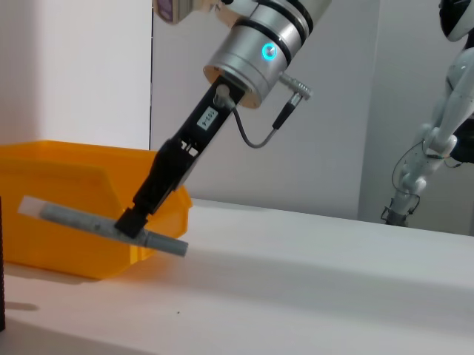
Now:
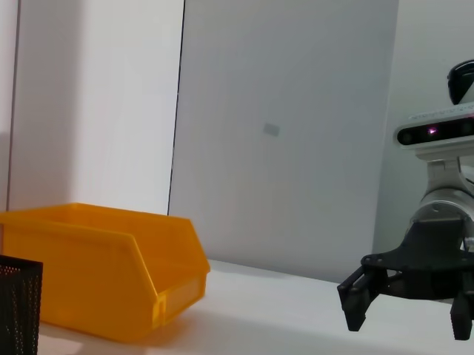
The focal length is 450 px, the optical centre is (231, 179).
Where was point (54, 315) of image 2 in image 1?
[27, 256]
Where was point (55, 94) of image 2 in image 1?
[11, 17]
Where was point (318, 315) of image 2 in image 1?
[305, 247]
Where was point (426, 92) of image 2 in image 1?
[417, 23]
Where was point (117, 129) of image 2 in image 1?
[86, 59]
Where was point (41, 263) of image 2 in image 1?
[0, 198]
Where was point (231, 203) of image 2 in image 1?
[214, 140]
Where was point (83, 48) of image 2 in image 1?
out of view
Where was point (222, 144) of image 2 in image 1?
[203, 77]
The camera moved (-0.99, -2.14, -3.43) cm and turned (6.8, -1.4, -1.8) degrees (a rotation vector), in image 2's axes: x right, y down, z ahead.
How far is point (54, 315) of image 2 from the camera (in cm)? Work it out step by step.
In image 1: (27, 256)
Lens distortion: small
With the camera's turn undone = (27, 256) rotated by (-6.8, 1.4, 1.8) degrees = (32, 305)
Shift in x = 32 − 54 = -22 px
Pixels from centre = 32 − 231 = -199 px
Depth = (focal length × move right − pixels from centre × move ahead) / shift = (450 × (-0.99) − (-199) × (-3.43)) / (-22) = (-445.5 − 682.57) / (-22) = -1128.07 / (-22) = 51.3 cm
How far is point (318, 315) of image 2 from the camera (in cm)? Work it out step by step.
In image 1: (305, 247)
Lens distortion: small
With the camera's turn undone = (305, 247) rotated by (-6.8, 1.4, 1.8) degrees = (315, 306)
Shift in y = 306 − 315 = -9 px, too small to triangulate
Depth by eye ≈ 61.7 cm
